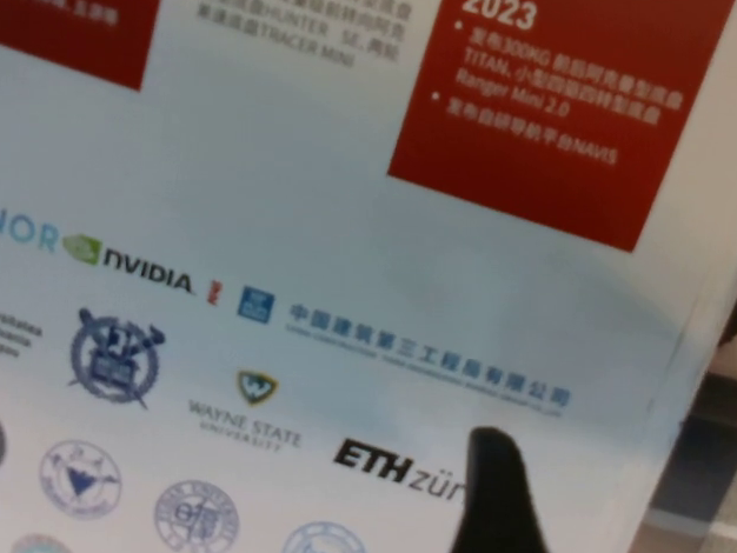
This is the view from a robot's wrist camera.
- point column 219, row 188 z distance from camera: 0.130 m.
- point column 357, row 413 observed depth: 0.135 m.
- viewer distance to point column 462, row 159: 0.124 m.
